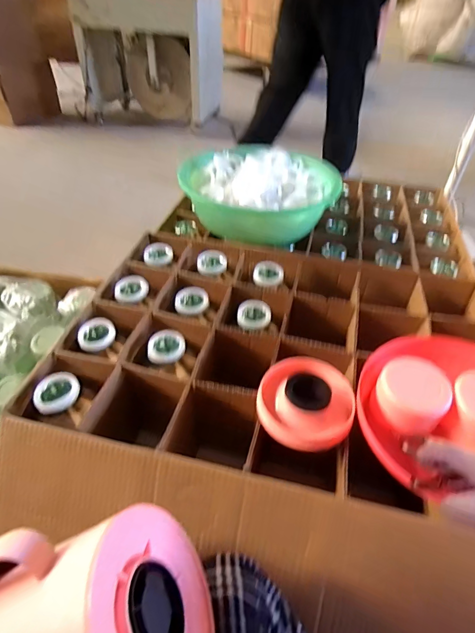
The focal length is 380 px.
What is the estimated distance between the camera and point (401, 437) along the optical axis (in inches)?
18.24

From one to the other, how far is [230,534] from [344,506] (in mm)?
138

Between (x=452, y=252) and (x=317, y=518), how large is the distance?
2.439ft

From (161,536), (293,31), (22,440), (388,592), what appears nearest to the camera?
(161,536)

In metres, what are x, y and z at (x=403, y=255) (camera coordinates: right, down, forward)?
(0.370, -0.135, 0.837)

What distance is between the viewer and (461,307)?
29.10 inches

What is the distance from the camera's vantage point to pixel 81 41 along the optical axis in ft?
7.247

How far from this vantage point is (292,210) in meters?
0.755

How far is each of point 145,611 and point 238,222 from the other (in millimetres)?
653

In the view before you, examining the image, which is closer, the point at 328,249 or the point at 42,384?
the point at 42,384

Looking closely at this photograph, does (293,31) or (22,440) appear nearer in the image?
(22,440)

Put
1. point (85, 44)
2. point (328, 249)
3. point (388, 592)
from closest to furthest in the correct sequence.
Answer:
point (388, 592) → point (328, 249) → point (85, 44)

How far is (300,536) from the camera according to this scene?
0.432m

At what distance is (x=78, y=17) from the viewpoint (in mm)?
2113

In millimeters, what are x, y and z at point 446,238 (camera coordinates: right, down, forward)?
(493, -184, 887)

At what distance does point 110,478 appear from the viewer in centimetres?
47.2

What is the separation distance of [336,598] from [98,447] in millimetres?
330

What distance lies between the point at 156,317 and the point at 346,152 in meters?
1.700

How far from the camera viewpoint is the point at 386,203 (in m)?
0.986

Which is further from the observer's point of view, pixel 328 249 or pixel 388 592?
pixel 328 249

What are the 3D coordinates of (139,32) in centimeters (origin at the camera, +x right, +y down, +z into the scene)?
(-57.8, -167.0, 221.0)

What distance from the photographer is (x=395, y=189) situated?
106.8 cm

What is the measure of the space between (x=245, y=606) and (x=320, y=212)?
0.708 metres
